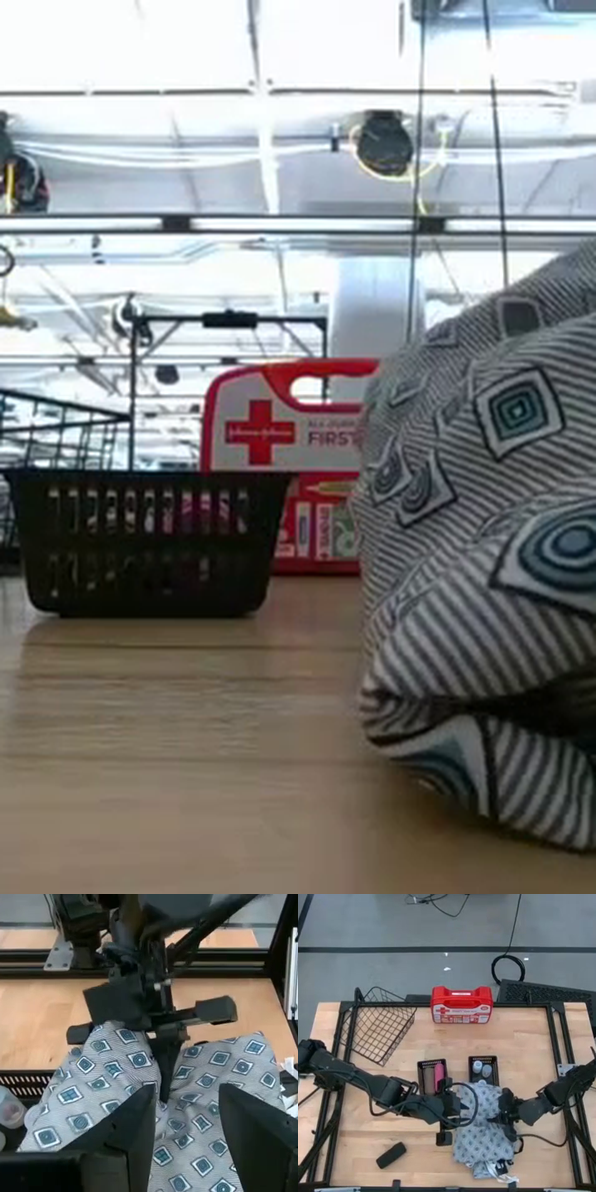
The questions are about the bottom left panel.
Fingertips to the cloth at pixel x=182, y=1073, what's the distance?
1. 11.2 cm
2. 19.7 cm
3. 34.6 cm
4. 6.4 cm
2
